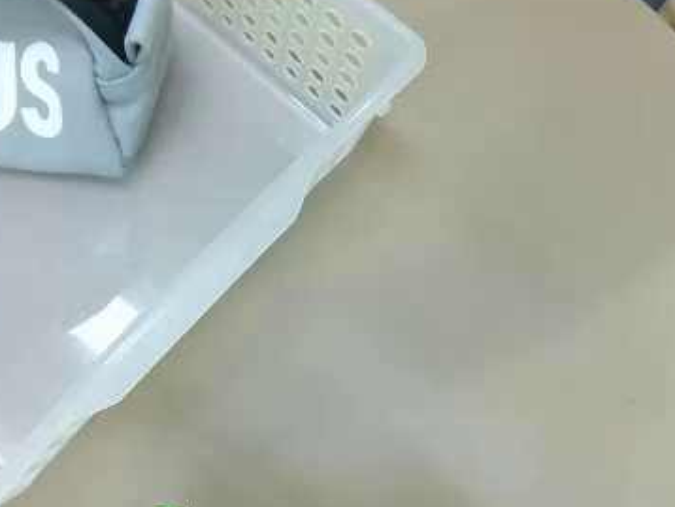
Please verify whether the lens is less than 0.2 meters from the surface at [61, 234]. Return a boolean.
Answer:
False
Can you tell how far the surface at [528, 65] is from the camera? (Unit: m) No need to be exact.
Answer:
Depth: 0.28 meters.
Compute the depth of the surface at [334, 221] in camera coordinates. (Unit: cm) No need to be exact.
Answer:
It's about 26 centimeters away.
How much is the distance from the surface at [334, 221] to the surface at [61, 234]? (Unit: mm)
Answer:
About 111 millimeters.
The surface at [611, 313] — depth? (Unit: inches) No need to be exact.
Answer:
Around 10 inches.
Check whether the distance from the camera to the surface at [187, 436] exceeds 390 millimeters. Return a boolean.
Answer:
False
